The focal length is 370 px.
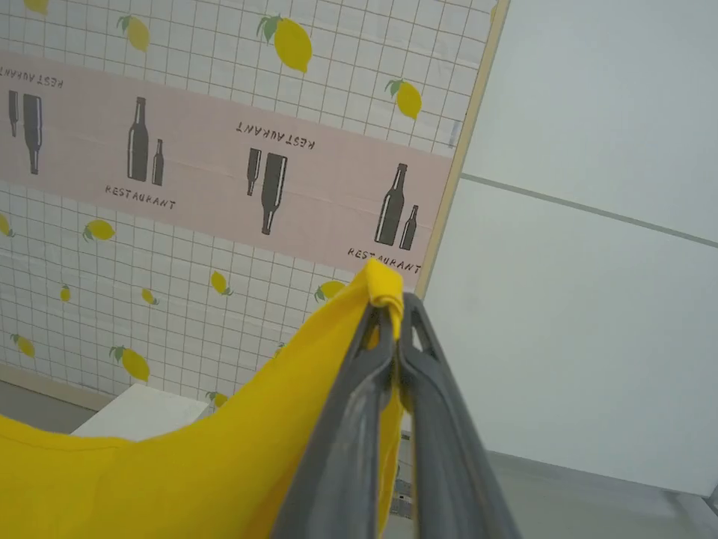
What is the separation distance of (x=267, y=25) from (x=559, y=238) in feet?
2.75

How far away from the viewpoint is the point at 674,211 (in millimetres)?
872

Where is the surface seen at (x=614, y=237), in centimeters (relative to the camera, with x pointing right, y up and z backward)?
(66.5, 8.3, -91.0)

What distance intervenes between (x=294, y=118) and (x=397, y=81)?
22.6cm

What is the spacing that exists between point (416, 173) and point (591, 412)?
0.90m

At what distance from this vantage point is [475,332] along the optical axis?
3.376ft

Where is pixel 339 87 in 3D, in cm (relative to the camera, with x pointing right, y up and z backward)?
(-3.8, 37.2, -75.1)

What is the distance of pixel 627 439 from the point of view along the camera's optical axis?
41.93 inches

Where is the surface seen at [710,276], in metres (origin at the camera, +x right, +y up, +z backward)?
(0.941, -0.019, -0.903)

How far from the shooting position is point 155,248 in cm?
89.8

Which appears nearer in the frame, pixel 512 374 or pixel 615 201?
pixel 615 201

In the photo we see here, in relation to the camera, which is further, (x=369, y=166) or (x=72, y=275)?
(x=72, y=275)

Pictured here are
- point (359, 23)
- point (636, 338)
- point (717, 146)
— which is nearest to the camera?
point (359, 23)

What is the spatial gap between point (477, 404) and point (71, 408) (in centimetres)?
117.6

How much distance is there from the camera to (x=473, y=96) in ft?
2.39

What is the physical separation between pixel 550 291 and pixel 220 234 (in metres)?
0.86

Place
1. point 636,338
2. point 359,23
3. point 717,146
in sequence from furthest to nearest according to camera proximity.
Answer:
1. point 636,338
2. point 717,146
3. point 359,23

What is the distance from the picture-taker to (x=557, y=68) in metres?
0.82

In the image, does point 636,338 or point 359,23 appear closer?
point 359,23

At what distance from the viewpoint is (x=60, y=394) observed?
107.3 centimetres

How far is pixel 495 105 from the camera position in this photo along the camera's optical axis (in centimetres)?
85.7

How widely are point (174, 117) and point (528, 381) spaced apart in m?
1.14

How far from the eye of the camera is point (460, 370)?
1.07m
